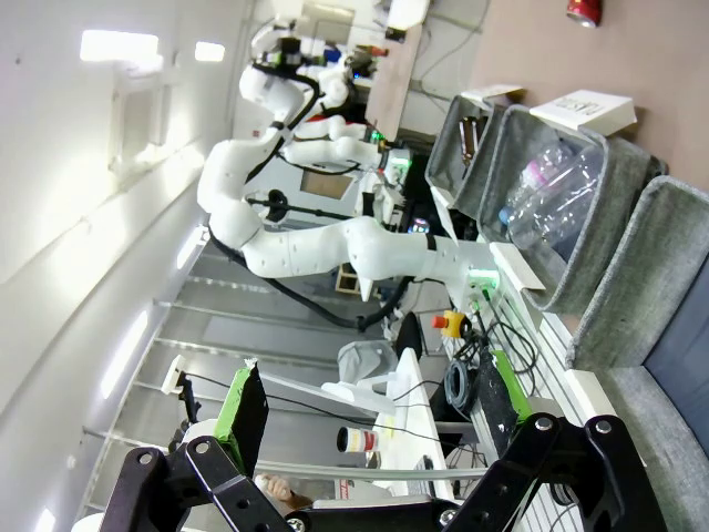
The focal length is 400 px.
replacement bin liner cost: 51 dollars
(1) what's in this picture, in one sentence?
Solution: it's a sideways view from a gripper of white robot arms in a bright room, with grey fabric bins off to the right.
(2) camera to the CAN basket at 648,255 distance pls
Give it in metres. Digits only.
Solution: 0.33
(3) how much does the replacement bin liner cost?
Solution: the replacement bin liner costs 51 dollars.
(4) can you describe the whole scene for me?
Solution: the view is turned on its side and shows a bright room with white walls and several white robot arms lined up. on the right there are grey fabric bins, one holding clear plastic bottles, next to a brownish surface with a red can on it. black gripper fingers with green on them reach in from the bottom edge.
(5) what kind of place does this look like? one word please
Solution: lab
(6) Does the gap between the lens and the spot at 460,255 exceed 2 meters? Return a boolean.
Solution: false
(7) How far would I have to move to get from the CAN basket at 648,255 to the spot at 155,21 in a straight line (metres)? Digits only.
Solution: 3.41
